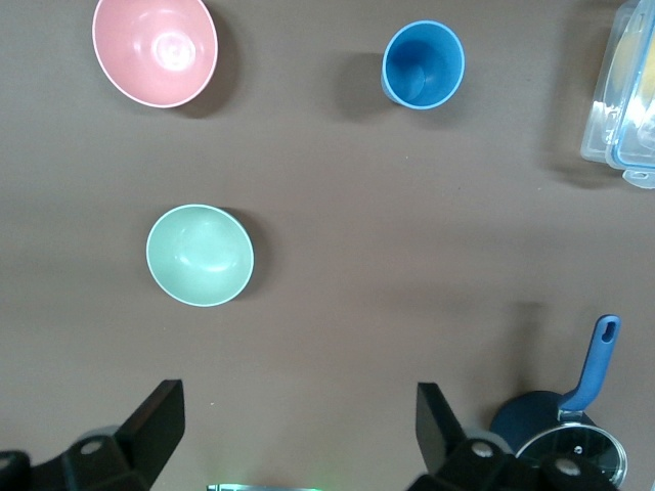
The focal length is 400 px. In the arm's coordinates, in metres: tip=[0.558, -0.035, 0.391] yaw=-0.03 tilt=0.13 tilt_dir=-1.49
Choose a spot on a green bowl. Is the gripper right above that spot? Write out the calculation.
Green bowl: at (199, 250)
Where the gripper would land: (315, 220)
Error right in the picture ≈ -0.162 m
Error up in the picture ≈ -0.040 m
Picture right, in the arm's axes = (cos(yaw), sin(yaw)) = (cos(-0.03), sin(-0.03)) = (1.000, -0.030)
Picture up, in the arm's axes = (-sin(yaw), cos(yaw)) = (0.030, 1.000)
Move = error right × picture right + error up × picture up = -0.162 × (1.000, -0.030) + (-0.040) × (0.030, 1.000) = (-0.163, -0.035) m
New position = tip + move = (0.558, -0.035) + (-0.163, -0.035) = (0.395, -0.070) m
Distance to move = √((-0.163)² + (-0.035)²) = 0.167 m
Lined up (within 0.02 m)? 0.167 ≥ 0.02, so no
